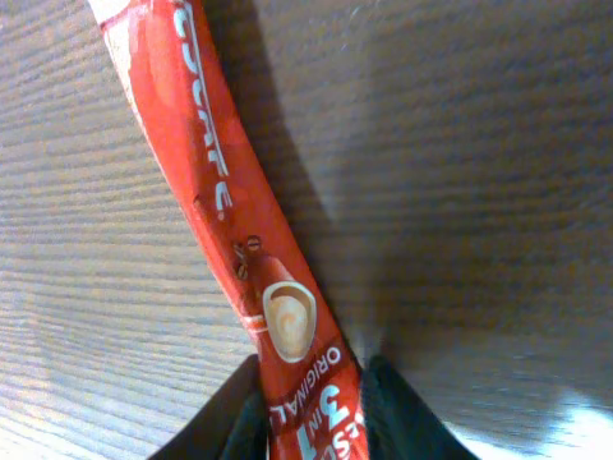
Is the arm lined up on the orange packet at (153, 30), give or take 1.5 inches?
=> No
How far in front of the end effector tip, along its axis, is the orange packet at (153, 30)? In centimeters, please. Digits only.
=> 2.0
